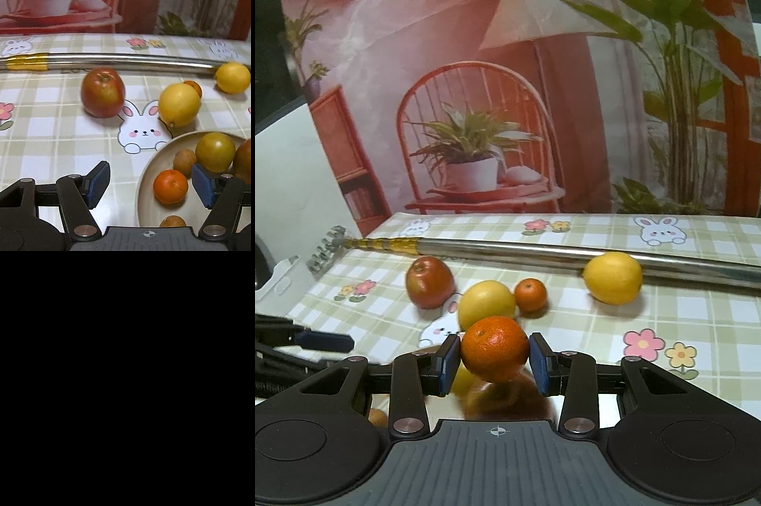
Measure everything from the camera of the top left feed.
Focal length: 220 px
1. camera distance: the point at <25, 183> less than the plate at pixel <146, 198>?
Yes.
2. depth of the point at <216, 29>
67.9 cm.
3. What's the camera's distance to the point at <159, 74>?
36.8 cm.
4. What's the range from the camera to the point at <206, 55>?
43.5 cm.
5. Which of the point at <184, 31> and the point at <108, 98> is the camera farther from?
The point at <184, 31>.
